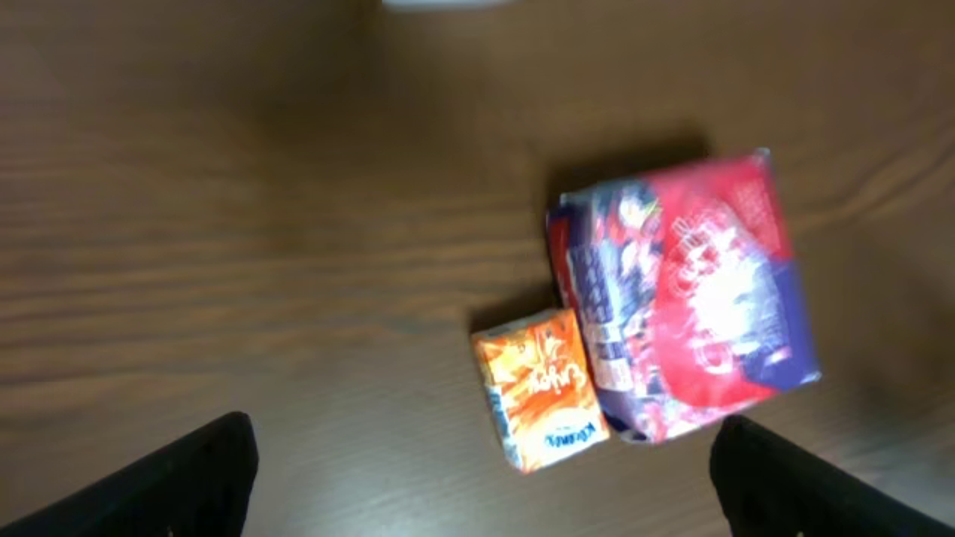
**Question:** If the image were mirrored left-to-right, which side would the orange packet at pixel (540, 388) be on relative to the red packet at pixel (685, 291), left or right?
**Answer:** Right

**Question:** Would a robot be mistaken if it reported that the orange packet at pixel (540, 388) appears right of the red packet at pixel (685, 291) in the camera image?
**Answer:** Yes

